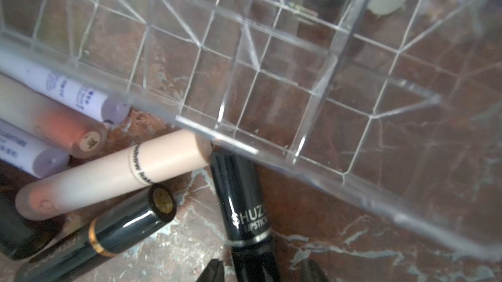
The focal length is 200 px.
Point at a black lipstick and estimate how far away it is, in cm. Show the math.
Location: (237, 183)
Endpoints: (226, 243), (270, 233)
Apparent size = √((270 - 226)² + (243 - 233)²) = 45 px
Real size ≈ 2.0 cm
Distance from the camera = focal length · real size / apparent size = 200 · 2.0 / 45 = 8.9 cm
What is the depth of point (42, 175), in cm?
9.8
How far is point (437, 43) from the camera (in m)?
0.092
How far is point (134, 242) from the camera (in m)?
0.093
